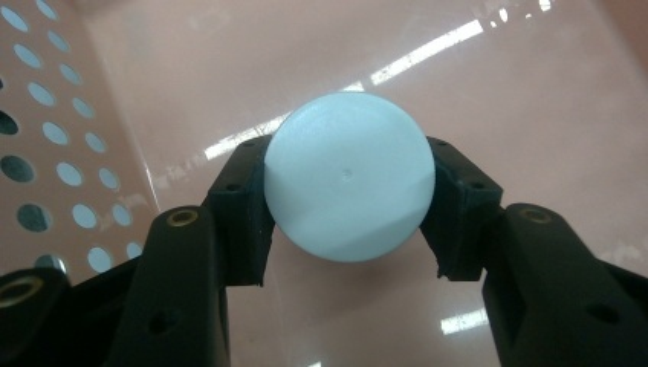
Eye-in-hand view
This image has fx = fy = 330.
> depth check: the pink perforated basket @ 46,138 beyond the white round cap @ 347,175?
Yes.
> Give the depth of point 208,16 relative to the camera. (Unit: cm)
14.4 cm.
> How far away from the viewer does point 164,63 sit? (Unit: cm)
14.5 cm.
> How far is point 161,48 from me, looking through this camera? (Unit: cm)
14.6 cm.
> What's the depth of point 340,318 in this frame? (Unit: cm)
12.7 cm.
> I want to know how far point 511,179 is from the camera. (Unit: cm)
12.3 cm.
